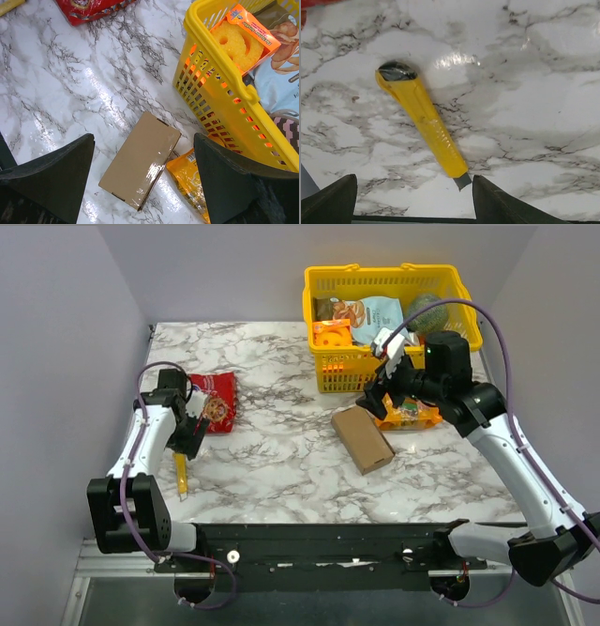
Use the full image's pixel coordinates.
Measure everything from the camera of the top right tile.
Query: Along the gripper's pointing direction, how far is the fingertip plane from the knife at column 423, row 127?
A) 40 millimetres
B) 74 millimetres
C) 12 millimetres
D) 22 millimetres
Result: B
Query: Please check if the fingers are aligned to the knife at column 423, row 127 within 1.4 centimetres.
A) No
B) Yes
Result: A
